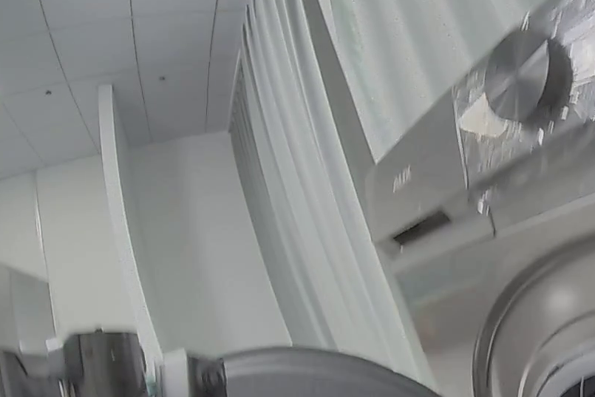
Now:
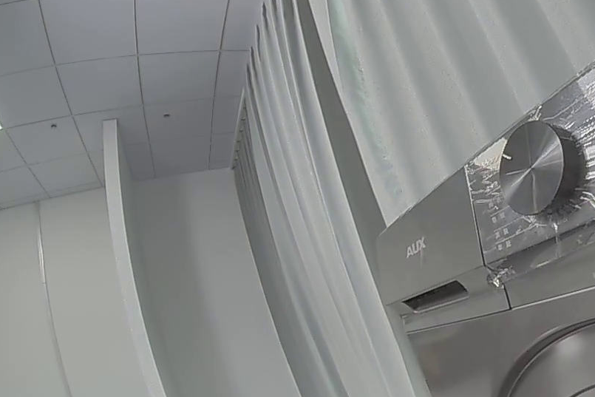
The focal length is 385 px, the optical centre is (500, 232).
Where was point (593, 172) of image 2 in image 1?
[580, 78]
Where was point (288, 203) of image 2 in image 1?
[285, 163]
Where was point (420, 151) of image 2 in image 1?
[417, 106]
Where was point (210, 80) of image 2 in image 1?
[206, 41]
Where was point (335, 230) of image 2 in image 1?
[330, 187]
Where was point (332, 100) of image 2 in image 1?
[329, 56]
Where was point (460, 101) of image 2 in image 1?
[457, 54]
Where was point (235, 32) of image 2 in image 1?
out of view
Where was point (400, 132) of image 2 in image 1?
[396, 87]
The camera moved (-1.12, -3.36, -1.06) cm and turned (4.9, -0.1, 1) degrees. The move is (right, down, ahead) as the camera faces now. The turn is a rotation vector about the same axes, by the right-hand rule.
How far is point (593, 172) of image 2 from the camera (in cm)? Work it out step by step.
Same point in image 1: (580, 78)
Lens distortion: too large to triangulate
Depth by eye ≈ 21.3 cm
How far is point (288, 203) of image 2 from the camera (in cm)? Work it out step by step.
Same point in image 1: (285, 163)
Lens distortion: too large to triangulate
Depth by eye ≈ 199.2 cm
